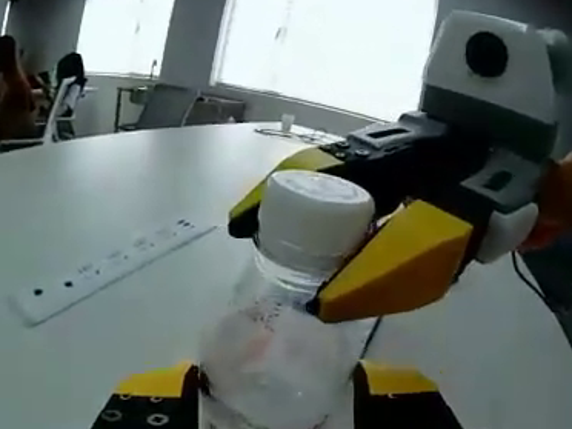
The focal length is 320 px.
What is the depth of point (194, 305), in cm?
29.5
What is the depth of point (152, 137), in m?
0.951
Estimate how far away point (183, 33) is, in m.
2.623
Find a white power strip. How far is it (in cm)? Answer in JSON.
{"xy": [106, 269], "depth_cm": 31.0}
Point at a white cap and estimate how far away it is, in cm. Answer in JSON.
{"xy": [314, 211], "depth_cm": 8.3}
